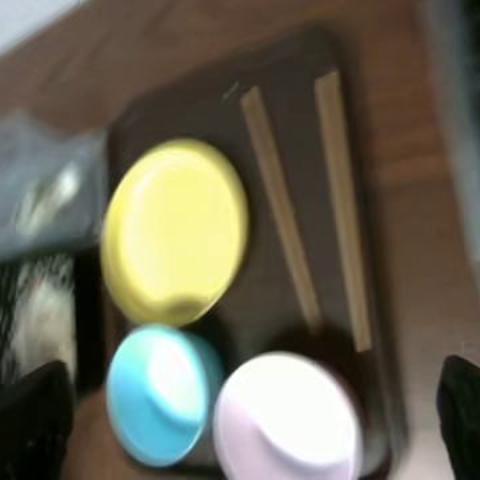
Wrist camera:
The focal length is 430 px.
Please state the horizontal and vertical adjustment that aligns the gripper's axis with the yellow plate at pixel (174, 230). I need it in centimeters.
left by 7.9, down by 11.1
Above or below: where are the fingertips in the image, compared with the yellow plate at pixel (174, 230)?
below
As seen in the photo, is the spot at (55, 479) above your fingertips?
no
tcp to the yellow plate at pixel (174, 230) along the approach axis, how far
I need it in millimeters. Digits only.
347
